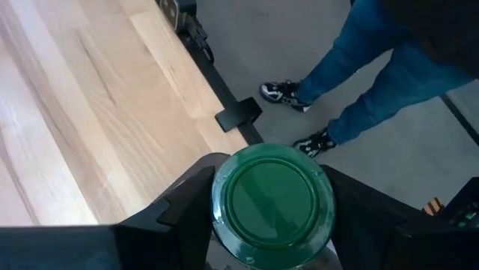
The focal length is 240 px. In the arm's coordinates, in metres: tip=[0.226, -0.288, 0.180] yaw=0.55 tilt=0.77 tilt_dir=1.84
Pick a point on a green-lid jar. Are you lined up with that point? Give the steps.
Green-lid jar: at (272, 202)
Spot straight below the gripper: (263, 179)
Gap right in the image ≈ -0.006 m, ignoring height (the point only appears right of the landing spot because of the viewpoint)
Gap up in the image ≈ -0.012 m
Image right, in the arm's axes = (cos(yaw), sin(yaw)) = (cos(0.55), sin(0.55)) = (0.853, 0.523)
Image up, in the arm's axes = (-sin(yaw), cos(yaw)) = (-0.523, 0.853)
Move = gap right × image right + gap up × image up = -0.006 × (0.853, 0.523) + (-0.012) × (-0.523, 0.853) = (0.001, -0.013) m
Target = tip + move = (0.226, -0.288) + (0.001, -0.013) = (0.227, -0.301) m
Distance to move = √(0.001² + (-0.013)²) = 0.013 m
Lined up (within 0.02 m)? 0.013 < 0.02, so yes
